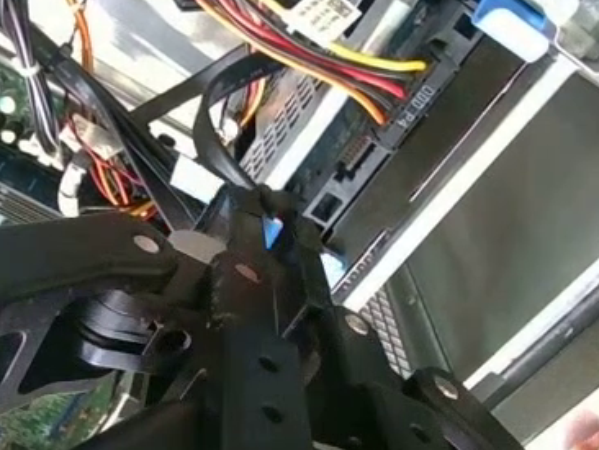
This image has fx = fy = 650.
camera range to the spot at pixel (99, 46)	0.301 meters
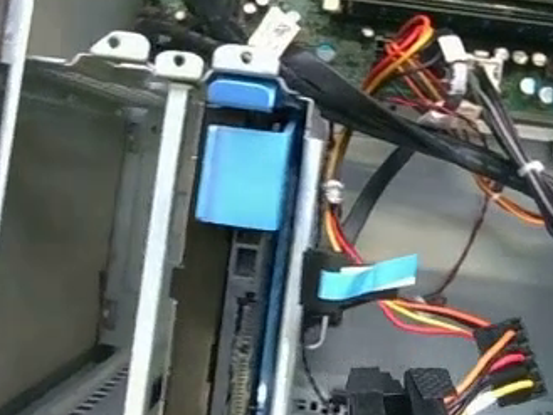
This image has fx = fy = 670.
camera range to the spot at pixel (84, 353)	0.319 meters
